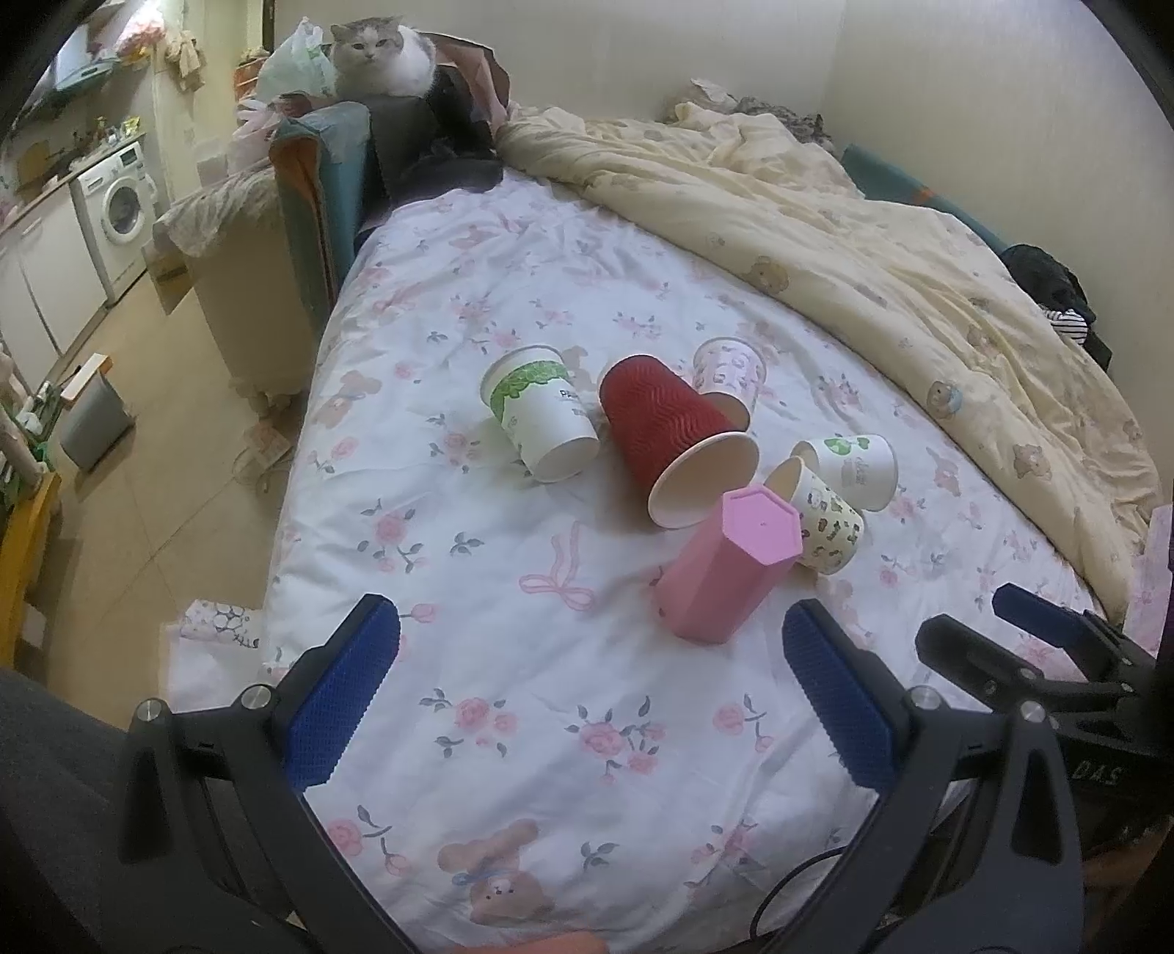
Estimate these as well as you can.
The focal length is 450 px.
Question: When swapping the pink-print cup near (727, 369) and the green-print paper cup near (527, 389), which object travels toward the left of the frame: the pink-print cup near (727, 369) or the green-print paper cup near (527, 389)?
(A) the pink-print cup
(B) the green-print paper cup
Answer: A

Question: After rotating the picture a whole turn, is the green-print paper cup near (527, 389) on the left or right of the pink-print cup near (727, 369)?
(A) left
(B) right
Answer: A

